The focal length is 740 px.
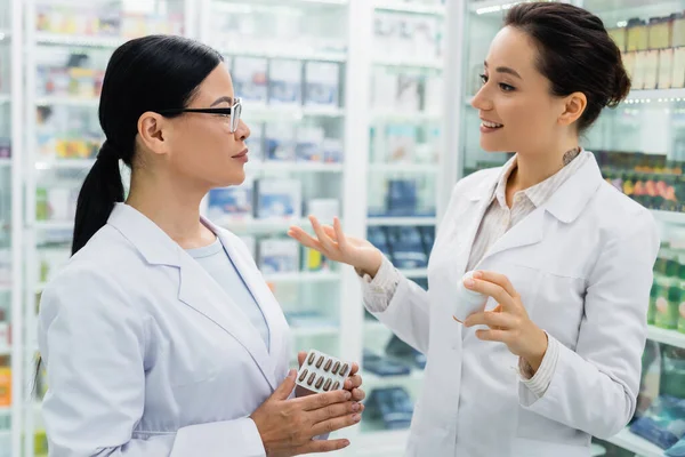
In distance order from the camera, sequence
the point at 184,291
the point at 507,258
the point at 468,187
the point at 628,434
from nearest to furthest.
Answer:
the point at 184,291 < the point at 507,258 < the point at 468,187 < the point at 628,434

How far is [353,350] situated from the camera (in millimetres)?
4789

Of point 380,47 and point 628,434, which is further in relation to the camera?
point 380,47

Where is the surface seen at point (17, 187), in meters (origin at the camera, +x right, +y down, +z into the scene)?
(-1.71, -0.21, 3.88)

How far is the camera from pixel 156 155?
1.53 m

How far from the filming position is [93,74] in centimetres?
423

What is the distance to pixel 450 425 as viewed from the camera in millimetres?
1793

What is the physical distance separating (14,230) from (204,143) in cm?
279

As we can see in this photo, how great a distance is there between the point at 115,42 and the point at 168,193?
296cm

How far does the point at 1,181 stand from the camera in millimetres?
4137

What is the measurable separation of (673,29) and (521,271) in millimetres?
1473

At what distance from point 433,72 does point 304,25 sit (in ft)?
3.15

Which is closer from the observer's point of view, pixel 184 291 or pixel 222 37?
pixel 184 291

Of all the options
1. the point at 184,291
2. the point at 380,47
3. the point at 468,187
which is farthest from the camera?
the point at 380,47

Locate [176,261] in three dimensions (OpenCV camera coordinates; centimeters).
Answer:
(-33, 7, 148)

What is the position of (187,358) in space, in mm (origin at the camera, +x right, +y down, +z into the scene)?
(-294, 247, 1404)

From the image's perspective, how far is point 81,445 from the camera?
1.28m

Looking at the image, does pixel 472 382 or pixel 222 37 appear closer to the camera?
pixel 472 382

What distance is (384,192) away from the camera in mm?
5105

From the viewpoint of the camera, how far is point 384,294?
199 cm

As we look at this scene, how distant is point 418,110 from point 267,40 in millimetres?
1154

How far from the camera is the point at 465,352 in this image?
1.79 meters

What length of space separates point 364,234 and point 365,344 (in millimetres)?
949
